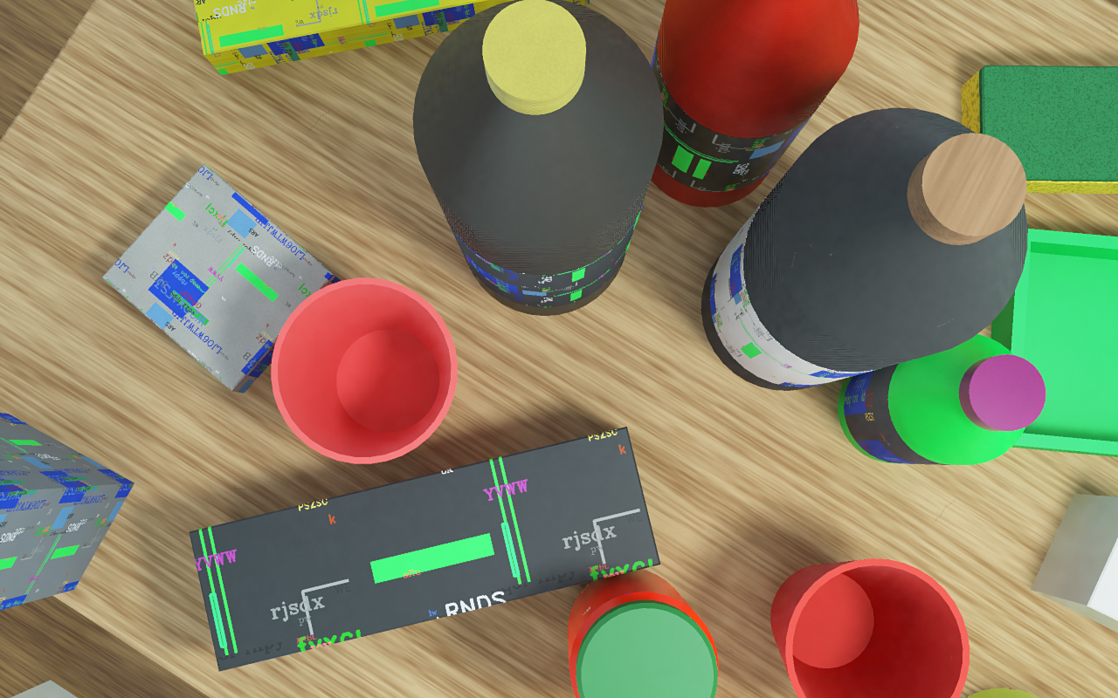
[request] Estimate the distance between the camera and the bottle at pixel (943, 406). Measure in cm.
[reply] 52.8
[request] How far is the box at pixel (218, 278) beyond the spot at pixel (910, 135) as seen from the camera, in cm?
[reply] 23.7
[request] So which is further, the spot at pixel (657, 64) or the cup at pixel (364, 371)?
[reply] cup at pixel (364, 371)
